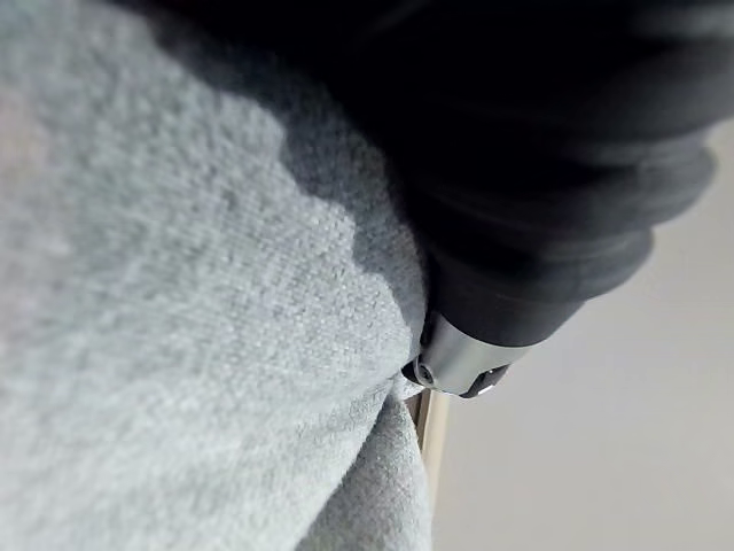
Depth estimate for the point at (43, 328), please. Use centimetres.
4.4 centimeters
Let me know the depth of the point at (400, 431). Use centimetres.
9.3 centimeters
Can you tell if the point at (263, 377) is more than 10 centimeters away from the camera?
No
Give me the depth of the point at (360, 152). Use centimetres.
5.4 centimeters
